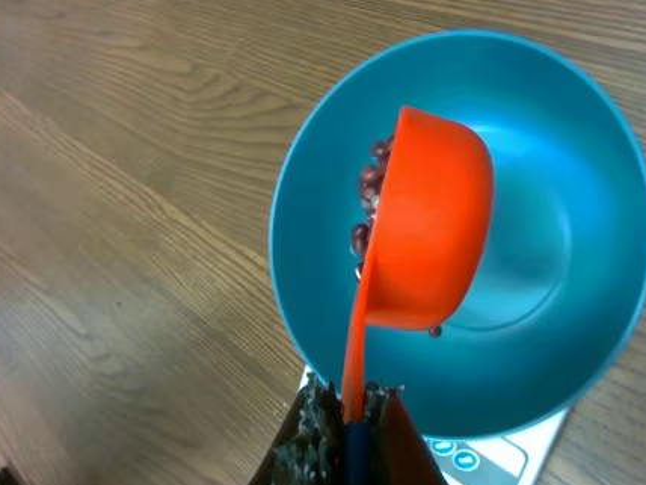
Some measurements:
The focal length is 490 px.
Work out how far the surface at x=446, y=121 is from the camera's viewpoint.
Somewhere near 5.0 inches.
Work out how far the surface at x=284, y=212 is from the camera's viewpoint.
Somewhere near 9.8 inches.
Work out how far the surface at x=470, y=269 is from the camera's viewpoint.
Somewhere near 4.7 inches.
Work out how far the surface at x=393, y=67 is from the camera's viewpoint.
Somewhere near 8.6 inches.
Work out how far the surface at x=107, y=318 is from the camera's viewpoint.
Somewhere near 19.6 inches.
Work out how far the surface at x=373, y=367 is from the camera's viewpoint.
Somewhere near 9.5 inches.
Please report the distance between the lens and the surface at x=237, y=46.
Close to 16.6 inches.
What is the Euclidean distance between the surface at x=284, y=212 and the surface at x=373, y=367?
The distance is about 3.5 inches.
